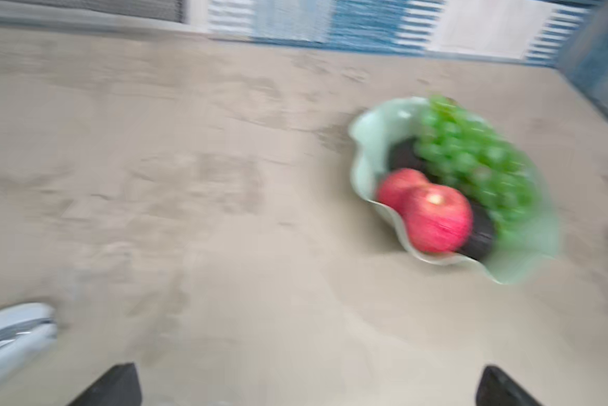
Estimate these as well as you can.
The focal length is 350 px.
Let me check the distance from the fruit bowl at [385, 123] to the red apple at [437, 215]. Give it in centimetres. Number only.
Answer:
14.9
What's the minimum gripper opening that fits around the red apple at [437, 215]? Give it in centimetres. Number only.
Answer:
5.7
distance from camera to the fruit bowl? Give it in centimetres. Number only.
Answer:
41.4
